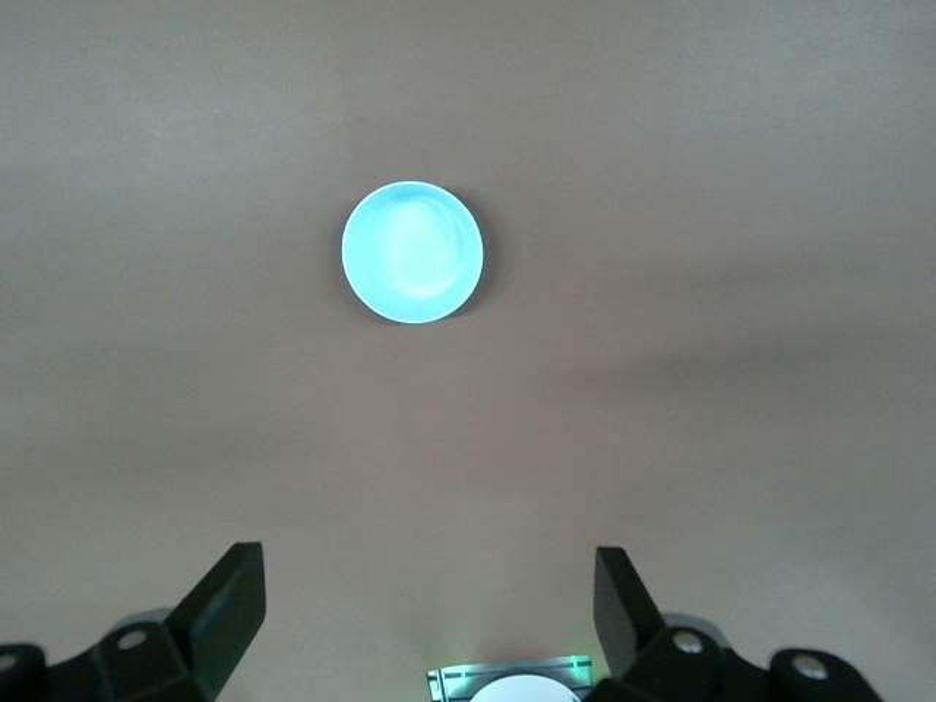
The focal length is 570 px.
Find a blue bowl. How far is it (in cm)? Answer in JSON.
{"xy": [413, 250], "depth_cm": 51.8}
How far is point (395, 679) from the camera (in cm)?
67.9
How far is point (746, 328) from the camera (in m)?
0.543
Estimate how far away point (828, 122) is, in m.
0.486
